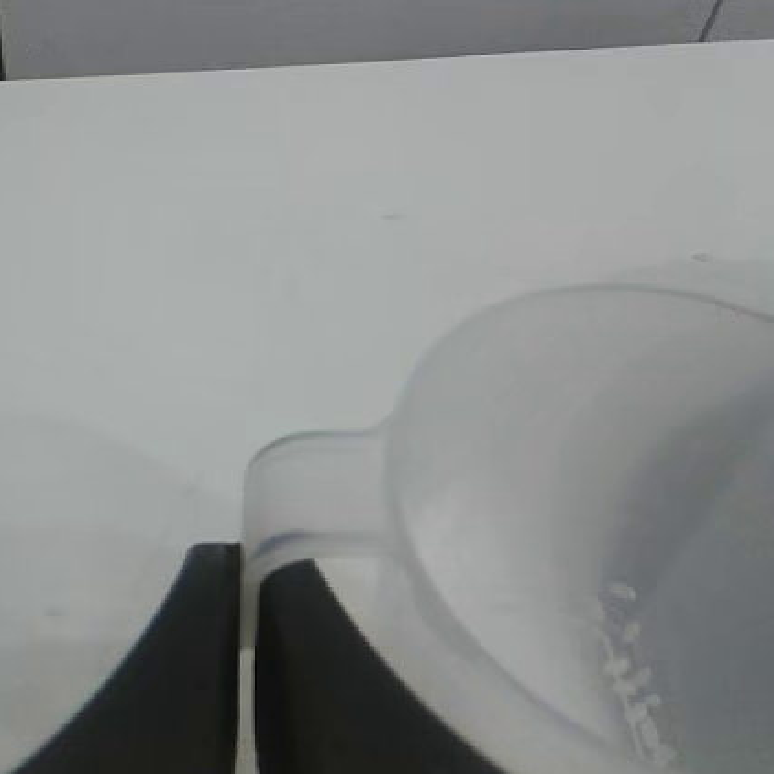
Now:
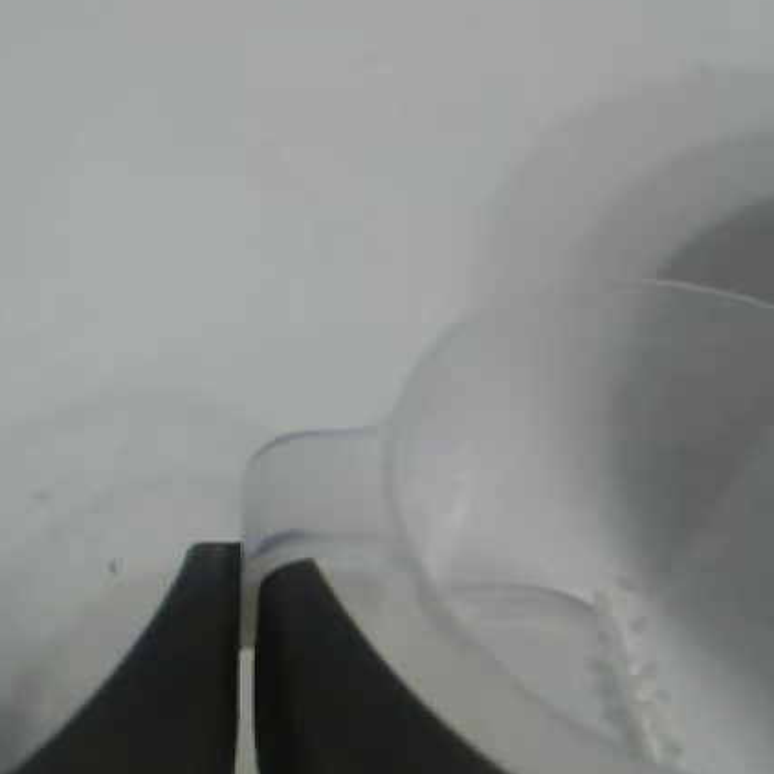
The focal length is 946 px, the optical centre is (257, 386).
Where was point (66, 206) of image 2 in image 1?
[100, 331]
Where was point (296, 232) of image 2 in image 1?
[314, 377]
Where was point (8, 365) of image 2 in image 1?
[31, 482]
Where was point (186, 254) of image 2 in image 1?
[209, 388]
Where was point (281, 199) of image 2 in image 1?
[302, 344]
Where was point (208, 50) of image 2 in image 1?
[243, 196]
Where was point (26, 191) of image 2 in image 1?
[63, 313]
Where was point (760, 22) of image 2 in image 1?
[753, 223]
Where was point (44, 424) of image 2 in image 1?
[61, 544]
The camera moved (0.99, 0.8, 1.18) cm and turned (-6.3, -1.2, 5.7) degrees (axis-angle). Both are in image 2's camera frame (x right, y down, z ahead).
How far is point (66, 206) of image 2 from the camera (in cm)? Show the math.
Same point in image 1: (100, 331)
Lens distortion: small
With the camera's turn undone = (100, 331) rotated by (6.3, 1.2, -5.7) degrees = (109, 241)
Disparity in x = 109 − 66 = 43 px
Pixels from centre = 109 − 257 = -148 px
Depth = (focal length × move right − pixels from centre × move ahead) ÷ disparity = (946 × 0.99 − (-148) × 1.18) ÷ 43 = (936.54 − (-174.64)) ÷ 43 = 1111.18 ÷ 43 = 25.8 cm
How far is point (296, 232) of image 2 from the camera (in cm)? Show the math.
Same point in image 1: (314, 377)
Lens distortion: small
With the camera's turn undone = (314, 377) rotated by (6.3, 1.2, -5.7) degrees = (328, 266)
Disparity in y = 266 − 232 = 34 px
Pixels from centre = 266 − 386 = -120 px
Depth = (focal length × move down − pixels from centre × move ahead) ÷ disparity = (946 × 0.8 − (-120) × 1.18) ÷ 34 = (756.8 − (-141.6)) ÷ 34 = 898.4 ÷ 34 = 26.4 cm
